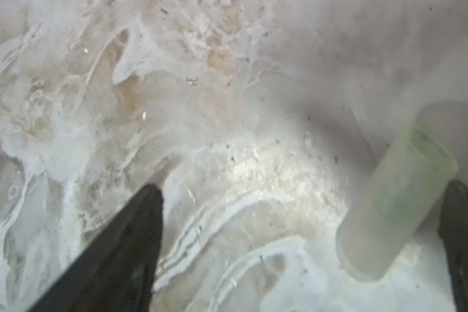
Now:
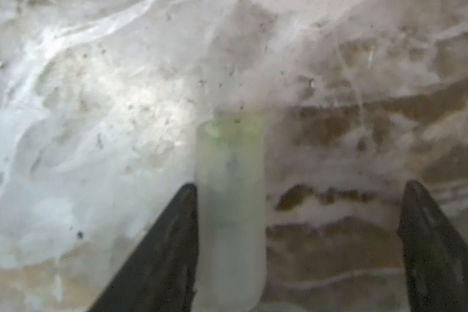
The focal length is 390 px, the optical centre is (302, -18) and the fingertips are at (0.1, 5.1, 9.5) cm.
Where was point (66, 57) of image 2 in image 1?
[7, 236]
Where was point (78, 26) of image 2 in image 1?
[7, 218]
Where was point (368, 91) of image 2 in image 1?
[106, 212]
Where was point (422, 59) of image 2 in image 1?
[121, 184]
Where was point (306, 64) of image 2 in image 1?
[79, 206]
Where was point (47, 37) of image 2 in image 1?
[0, 227]
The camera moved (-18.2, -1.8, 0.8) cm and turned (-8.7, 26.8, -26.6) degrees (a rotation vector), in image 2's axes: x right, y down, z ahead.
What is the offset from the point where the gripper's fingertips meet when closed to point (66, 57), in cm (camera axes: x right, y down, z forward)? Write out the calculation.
Match in image 1: (7, 236)
Lens distortion: small
Without the rotation = (7, 236) rotated by (8.7, -26.8, 26.6) degrees = (-613, 5)
Parallax in x = -613 - 66 = -679 px
Pixels from centre = -613 - 302 = -915 px
Depth = (focal length * move right - pixels from centre * move ahead) / parallax = (390 * (-18.2) - (-915) * 0.8) / (-679) = (-7098 - (-732)) / (-679) = -6366 / (-679) = 9.4 cm
Right of the camera = (x - centre x) * depth / focal length = (66 - 302) * 9.4 / 390 = -5.7 cm
Down from the camera = (y - centre y) * depth / focal length = (57 - (-18)) * 9.4 / 390 = 1.8 cm
Offset = (right, down, depth) - fingertips = (-5.7, 1.8, 9.4) - (0.1, 5.1, 9.5) = (-5.8, -3.3, -0.1) cm
Would the fingertips close on that exact spot? no
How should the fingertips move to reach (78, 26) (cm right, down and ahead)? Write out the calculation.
Match in image 1: (7, 218)
Lens distortion: small
Without the rotation = (7, 218) rotated by (8.7, -26.8, 26.6) degrees = (-600, -24)
Parallax in x = -600 - 78 = -678 px
Pixels from centre = -600 - 302 = -902 px
Depth = (focal length * move right - pixels from centre * move ahead) / parallax = (390 * (-18.2) - (-902) * 0.8) / (-678) = (-7098 - (-721.6)) / (-678) = -6376.4 / (-678) = 9.4 cm
Right of the camera = (x - centre x) * depth / focal length = (78 - 302) * 9.4 / 390 = -5.4 cm
Down from the camera = (y - centre y) * depth / focal length = (26 - (-18)) * 9.4 / 390 = 1.1 cm
Offset = (right, down, depth) - fingertips = (-5.4, 1.1, 9.4) - (0.1, 5.1, 9.5) = (-5.5, -4.0, -0.1) cm
Would the fingertips close on that exact spot? no
